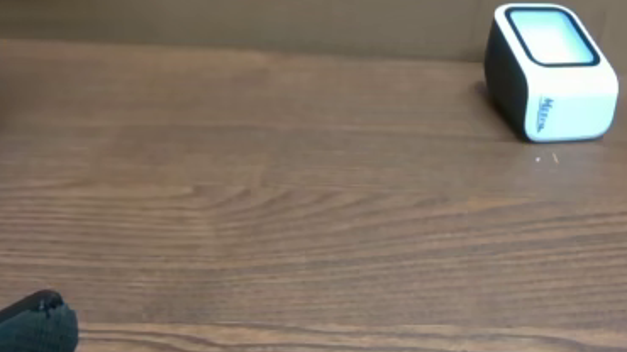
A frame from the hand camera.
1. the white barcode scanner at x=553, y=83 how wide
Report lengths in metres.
Side to side, the width of the white barcode scanner at x=553, y=83 is about 0.117 metres.
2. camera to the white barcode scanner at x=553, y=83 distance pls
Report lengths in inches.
From the viewpoint of this photo, the white barcode scanner at x=553, y=83 is 18.5 inches away.
